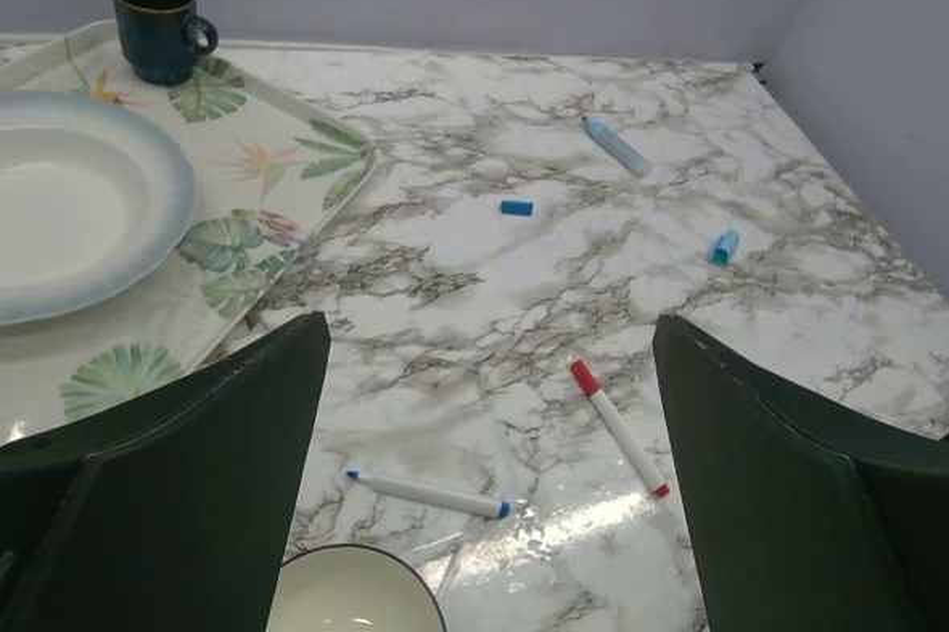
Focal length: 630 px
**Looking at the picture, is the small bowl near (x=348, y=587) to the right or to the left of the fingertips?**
Left.

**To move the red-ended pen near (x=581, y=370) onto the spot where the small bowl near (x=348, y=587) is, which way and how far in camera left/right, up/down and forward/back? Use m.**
Left 0.145 m, then down 0.086 m, then back 0.179 m.

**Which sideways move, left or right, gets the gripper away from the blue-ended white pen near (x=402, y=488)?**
Right.

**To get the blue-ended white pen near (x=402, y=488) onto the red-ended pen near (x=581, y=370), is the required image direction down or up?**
Up.

